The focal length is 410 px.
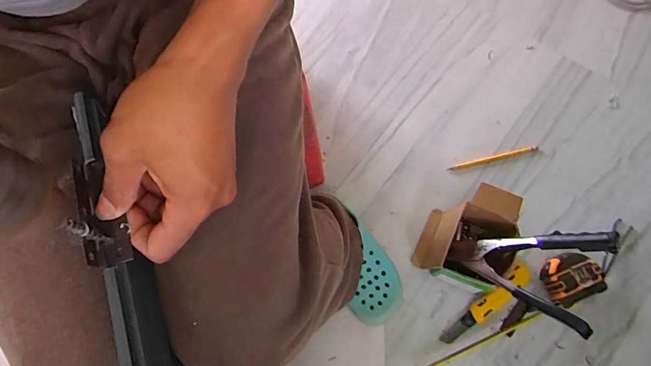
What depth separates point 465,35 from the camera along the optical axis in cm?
91.5

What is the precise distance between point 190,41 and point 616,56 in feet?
3.436

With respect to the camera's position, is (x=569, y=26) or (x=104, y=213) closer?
(x=104, y=213)

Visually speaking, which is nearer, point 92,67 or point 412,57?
point 92,67

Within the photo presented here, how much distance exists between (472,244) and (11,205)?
2.233 feet

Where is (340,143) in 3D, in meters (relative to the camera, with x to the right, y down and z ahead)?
(0.031, -0.082, 0.841)

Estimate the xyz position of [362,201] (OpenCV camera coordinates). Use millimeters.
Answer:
(72, 35, 788)

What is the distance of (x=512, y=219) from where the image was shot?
0.686 metres

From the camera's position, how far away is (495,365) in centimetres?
70.6

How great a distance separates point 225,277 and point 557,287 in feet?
2.248

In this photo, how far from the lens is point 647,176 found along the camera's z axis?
84.1 cm

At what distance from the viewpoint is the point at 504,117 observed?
2.824 feet

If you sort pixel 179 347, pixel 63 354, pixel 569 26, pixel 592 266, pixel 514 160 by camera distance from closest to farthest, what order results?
pixel 63 354 → pixel 179 347 → pixel 592 266 → pixel 514 160 → pixel 569 26

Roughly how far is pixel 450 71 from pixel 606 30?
40.1 centimetres

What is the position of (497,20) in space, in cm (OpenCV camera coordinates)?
(39.5, -37.3, 94.7)

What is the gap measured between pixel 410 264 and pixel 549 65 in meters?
0.557

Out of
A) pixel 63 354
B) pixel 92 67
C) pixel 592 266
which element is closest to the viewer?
pixel 63 354

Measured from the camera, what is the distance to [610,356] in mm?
710

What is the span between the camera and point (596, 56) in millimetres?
953

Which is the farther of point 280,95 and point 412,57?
point 412,57

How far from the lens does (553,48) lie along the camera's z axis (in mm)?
928

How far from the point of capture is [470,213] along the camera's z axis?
0.762 metres

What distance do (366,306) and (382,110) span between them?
0.399 meters
